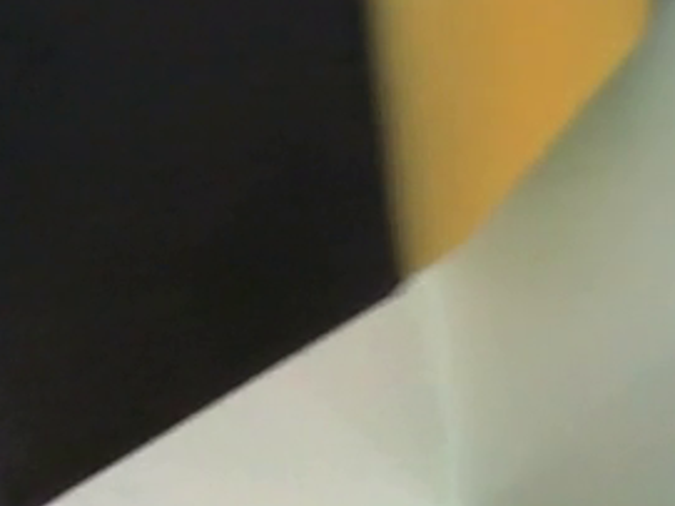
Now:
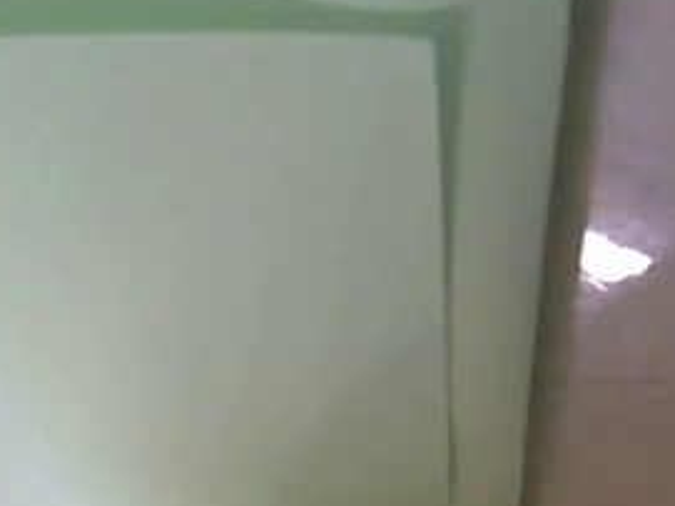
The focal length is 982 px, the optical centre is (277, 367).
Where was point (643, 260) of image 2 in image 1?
out of view
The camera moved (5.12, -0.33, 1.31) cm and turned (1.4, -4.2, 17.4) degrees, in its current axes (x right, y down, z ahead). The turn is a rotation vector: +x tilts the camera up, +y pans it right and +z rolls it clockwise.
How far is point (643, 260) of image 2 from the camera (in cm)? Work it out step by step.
Same point in image 1: out of view, so can't triangulate
Depth by eye ≈ 5.1 cm
